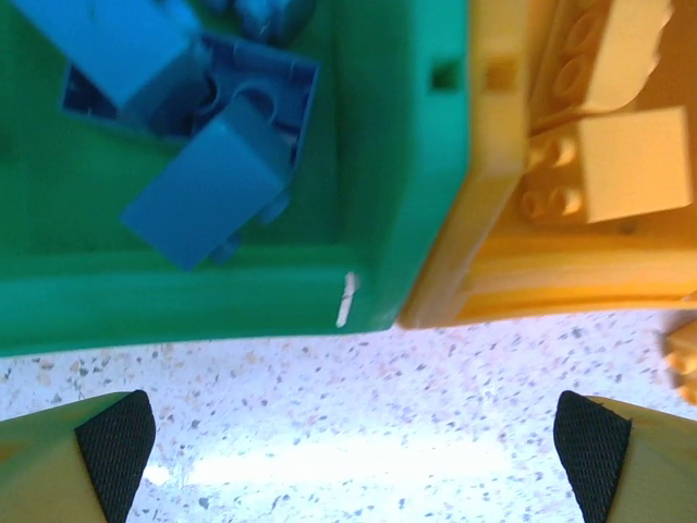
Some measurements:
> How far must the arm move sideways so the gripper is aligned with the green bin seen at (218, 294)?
Maybe 3.4 cm left.
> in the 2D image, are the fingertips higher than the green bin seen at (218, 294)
No.
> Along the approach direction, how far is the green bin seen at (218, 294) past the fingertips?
Estimated 2.3 cm.
